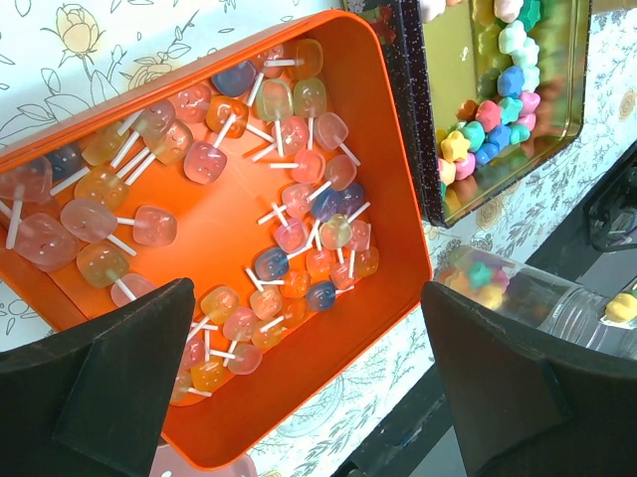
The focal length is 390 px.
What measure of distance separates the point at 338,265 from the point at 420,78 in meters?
0.132

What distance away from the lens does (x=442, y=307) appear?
0.423 feet

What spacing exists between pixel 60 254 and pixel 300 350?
0.154 m

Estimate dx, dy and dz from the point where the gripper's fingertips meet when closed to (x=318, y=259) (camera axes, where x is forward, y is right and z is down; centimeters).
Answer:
(12.0, 0.7, -0.6)

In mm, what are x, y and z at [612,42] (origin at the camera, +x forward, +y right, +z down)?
(400, 313, -207)

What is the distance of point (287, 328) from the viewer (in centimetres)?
27.4

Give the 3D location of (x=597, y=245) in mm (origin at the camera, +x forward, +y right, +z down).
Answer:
(532, 396, 5)

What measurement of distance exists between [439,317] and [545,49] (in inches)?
11.43

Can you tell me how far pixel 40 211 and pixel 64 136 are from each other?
60 millimetres

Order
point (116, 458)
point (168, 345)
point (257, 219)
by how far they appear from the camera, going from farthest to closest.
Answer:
point (257, 219)
point (168, 345)
point (116, 458)

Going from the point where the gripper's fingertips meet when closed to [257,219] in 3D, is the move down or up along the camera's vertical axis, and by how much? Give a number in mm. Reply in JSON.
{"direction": "up", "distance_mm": 32}

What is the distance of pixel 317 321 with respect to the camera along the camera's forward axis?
0.281 meters

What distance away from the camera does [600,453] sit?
0.061 metres

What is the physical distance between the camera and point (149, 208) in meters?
0.200

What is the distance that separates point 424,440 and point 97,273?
1.324ft

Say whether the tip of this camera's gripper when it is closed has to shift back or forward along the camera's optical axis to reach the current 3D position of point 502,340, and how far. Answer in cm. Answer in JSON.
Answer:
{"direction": "back", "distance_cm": 6.0}

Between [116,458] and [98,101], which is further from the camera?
[98,101]

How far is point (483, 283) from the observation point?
0.327 meters

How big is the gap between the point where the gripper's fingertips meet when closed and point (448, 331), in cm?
5.3

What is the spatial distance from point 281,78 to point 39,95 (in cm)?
11.6

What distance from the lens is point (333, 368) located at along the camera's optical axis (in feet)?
0.793

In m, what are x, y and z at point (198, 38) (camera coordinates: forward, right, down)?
(0.194, -0.056, -0.102)

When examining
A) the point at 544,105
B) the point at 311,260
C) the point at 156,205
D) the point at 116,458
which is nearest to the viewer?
the point at 116,458

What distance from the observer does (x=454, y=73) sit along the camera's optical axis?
0.289 metres

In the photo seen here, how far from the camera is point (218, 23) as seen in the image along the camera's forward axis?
0.197 metres

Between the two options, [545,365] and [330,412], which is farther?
[330,412]

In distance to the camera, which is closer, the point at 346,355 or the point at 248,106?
the point at 248,106
